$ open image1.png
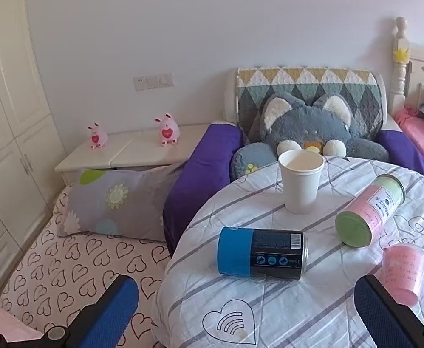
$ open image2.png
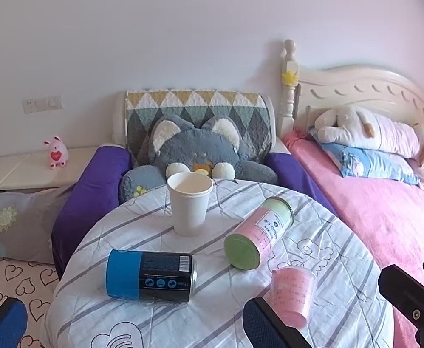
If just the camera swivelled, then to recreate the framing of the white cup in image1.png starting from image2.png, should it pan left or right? Left.
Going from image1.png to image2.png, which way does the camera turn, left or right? Right.
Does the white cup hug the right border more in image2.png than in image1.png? No.
